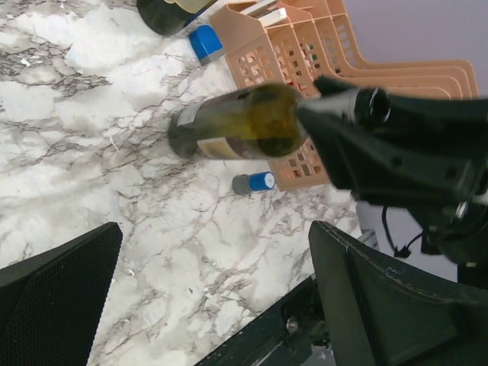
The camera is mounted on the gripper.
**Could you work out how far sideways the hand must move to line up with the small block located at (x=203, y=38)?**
left by 2.9 cm

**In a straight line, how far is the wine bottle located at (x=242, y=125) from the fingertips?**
17.4 cm

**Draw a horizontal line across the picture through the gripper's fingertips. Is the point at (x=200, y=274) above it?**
no

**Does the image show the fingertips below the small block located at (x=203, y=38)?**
yes

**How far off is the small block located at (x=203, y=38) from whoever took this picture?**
49.1 cm

